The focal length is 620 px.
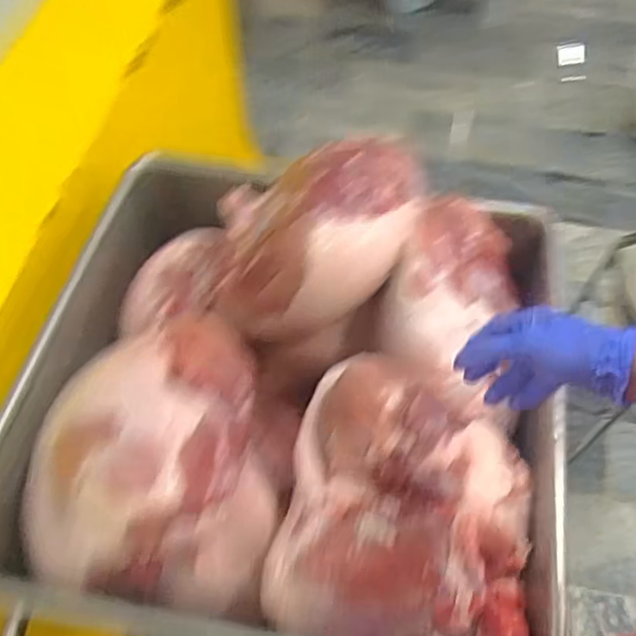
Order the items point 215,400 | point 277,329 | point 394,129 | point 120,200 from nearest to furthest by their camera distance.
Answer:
point 215,400
point 277,329
point 120,200
point 394,129

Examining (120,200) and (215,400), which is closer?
(215,400)

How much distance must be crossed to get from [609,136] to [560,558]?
169.4 cm

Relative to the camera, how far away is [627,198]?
1.89m

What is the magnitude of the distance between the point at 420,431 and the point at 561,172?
5.118 ft

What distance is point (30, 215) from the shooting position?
1.91m

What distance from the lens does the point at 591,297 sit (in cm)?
108.5

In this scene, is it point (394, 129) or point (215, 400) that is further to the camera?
point (394, 129)

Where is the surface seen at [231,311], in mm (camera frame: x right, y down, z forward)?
(-112, -6, 815)

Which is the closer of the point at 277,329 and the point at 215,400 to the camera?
the point at 215,400

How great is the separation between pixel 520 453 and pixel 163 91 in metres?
1.40

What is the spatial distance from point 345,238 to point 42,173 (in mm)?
1430

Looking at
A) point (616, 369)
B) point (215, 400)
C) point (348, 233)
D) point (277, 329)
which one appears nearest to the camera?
point (616, 369)

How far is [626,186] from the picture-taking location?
1918 mm

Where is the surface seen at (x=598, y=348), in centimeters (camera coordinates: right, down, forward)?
(19.8, 2.3, 43.5)

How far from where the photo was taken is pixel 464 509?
2.132 feet

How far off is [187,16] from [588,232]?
1.22m

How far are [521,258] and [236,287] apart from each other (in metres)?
1.16

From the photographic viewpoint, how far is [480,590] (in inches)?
24.25

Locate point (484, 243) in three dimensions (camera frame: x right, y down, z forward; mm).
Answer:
(232, -102, 871)

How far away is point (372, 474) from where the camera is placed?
2.075 ft

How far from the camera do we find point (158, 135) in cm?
180.7

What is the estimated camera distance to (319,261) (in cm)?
74.5
